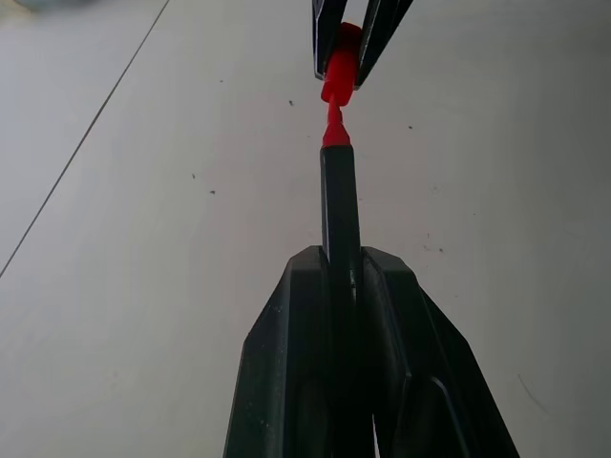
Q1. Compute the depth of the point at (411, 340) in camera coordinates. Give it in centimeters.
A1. 6.2 cm

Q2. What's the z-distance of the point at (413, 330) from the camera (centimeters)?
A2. 6.3 cm

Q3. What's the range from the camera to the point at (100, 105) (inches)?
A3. 10.5 in

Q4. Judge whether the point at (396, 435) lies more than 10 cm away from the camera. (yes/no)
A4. no

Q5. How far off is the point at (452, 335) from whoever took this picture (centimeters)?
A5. 6.5 cm

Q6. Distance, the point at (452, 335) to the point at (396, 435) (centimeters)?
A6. 1.9 cm

